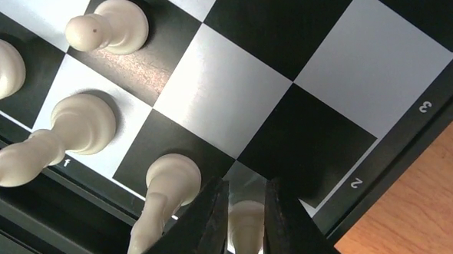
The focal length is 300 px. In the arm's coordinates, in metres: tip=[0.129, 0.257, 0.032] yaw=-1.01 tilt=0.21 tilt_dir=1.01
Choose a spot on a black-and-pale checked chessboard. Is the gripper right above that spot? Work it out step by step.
Black-and-pale checked chessboard: at (316, 31)
Where the gripper would land: (250, 186)
Error right in the image: about 0.018 m
Error up in the image: about 0.051 m
Image right, in the arm's axes = (cos(yaw), sin(yaw)) = (cos(-1.01), sin(-1.01)) = (0.532, -0.847)
Image up, in the arm's axes = (-sin(yaw), cos(yaw)) = (0.847, 0.532)
Move = error right * image right + error up * image up = 0.018 * (0.532, -0.847) + 0.051 * (0.847, 0.532) = (0.053, 0.012) m
Target = tip + move = (0.129, 0.257) + (0.053, 0.012) = (0.182, 0.269) m
Distance to move = sqrt(0.053^2 + 0.012^2) = 0.054 m
Lined up (within 0.02 m)? 0.054 >= 0.02, so no
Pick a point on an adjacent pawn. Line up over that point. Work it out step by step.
Adjacent pawn: at (12, 69)
Where the gripper would land: (250, 186)
Error right in the image: about -0.072 m
Error up in the image: about 0.039 m
Image right, in the arm's axes = (cos(yaw), sin(yaw)) = (cos(-1.01), sin(-1.01)) = (0.532, -0.847)
Image up, in the arm's axes = (-sin(yaw), cos(yaw)) = (0.847, 0.532)
Move = error right * image right + error up * image up = -0.072 * (0.532, -0.847) + 0.039 * (0.847, 0.532) = (-0.005, 0.082) m
Target = tip + move = (0.129, 0.257) + (-0.005, 0.082) = (0.124, 0.339) m
Distance to move = sqrt((-0.005)^2 + 0.082^2) = 0.082 m
Lined up before moving (within 0.02 m)? 0.082 >= 0.02, so no
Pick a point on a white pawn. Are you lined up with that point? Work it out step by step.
White pawn: at (117, 28)
Where the gripper would land: (250, 186)
Error right in the image: about -0.034 m
Error up in the image: about 0.052 m
Image right, in the arm's axes = (cos(yaw), sin(yaw)) = (cos(-1.01), sin(-1.01)) = (0.532, -0.847)
Image up, in the arm's axes = (-sin(yaw), cos(yaw)) = (0.847, 0.532)
Move = error right * image right + error up * image up = -0.034 * (0.532, -0.847) + 0.052 * (0.847, 0.532) = (0.026, 0.056) m
Target = tip + move = (0.129, 0.257) + (0.026, 0.056) = (0.155, 0.313) m
Distance to move = sqrt(0.026^2 + 0.056^2) = 0.062 m
Lined up (within 0.02 m)? 0.062 >= 0.02, so no
